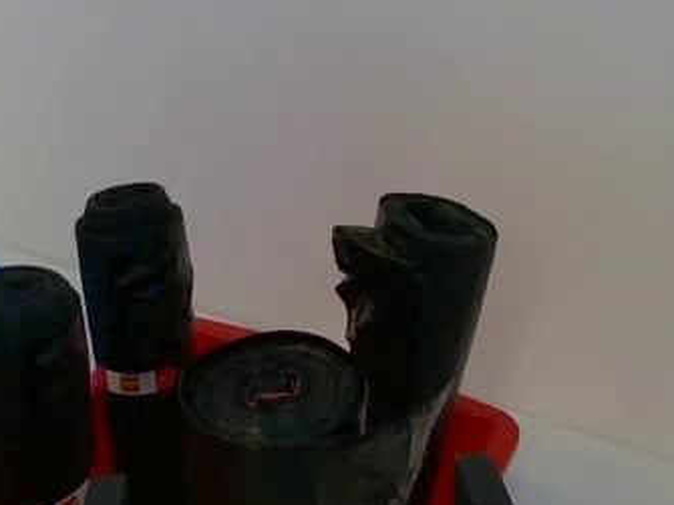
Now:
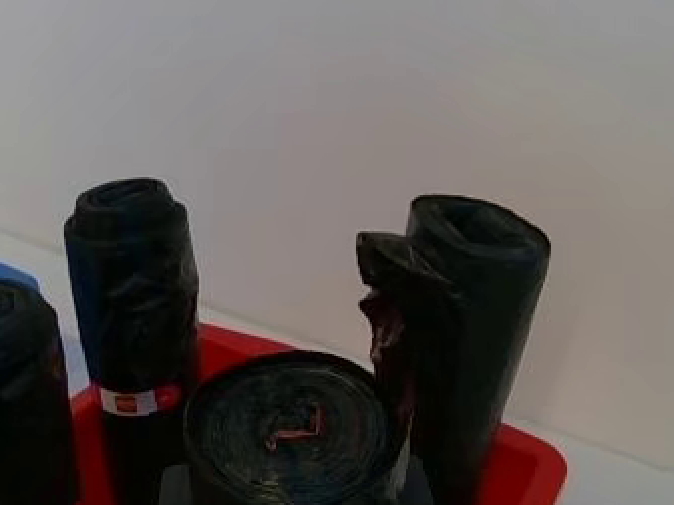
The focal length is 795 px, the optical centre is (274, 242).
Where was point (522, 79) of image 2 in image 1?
[475, 92]
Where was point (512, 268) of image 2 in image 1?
[465, 252]
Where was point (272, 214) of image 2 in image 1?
[252, 218]
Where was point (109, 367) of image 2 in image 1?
[115, 349]
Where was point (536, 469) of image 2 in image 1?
[491, 434]
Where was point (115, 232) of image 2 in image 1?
[121, 229]
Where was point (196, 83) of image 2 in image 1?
[180, 99]
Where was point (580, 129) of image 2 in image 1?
[527, 136]
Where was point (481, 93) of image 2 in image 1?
[440, 105]
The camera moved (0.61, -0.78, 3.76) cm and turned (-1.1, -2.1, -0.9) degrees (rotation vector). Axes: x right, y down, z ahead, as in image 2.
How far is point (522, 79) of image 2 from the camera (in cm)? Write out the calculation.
Same point in image 1: (475, 92)
Lens distortion: small
Corrected for the turn = (475, 92) rotated by (1.1, 2.1, 0.9) degrees = (510, 78)
Disparity in x = 510 - 522 = -12 px
Pixels from centre = 510 - 274 = 236 px
Depth = (focal length × move right - pixels from centre × move ahead) / disparity = (795 × 0.61 - 236 × 3.76) / (-12) = (484.95 - 887.36) / (-12) = -402.41 / (-12) = 33.5 cm
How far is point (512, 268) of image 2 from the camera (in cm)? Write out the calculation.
Same point in image 1: (465, 252)
Lens distortion: small
Corrected for the turn = (465, 252) rotated by (1.1, 2.1, 0.9) degrees = (496, 240)
Disparity in y = 240 - 268 = -28 px
Pixels from centre = 240 - 242 = -2 px
Depth = (focal length × move down - pixels from centre × move ahead) / disparity = (795 × (-0.78) - (-2) × 3.76) / (-28) = (-620.1 - (-7.52)) / (-28) = -612.58 / (-28) = 21.9 cm
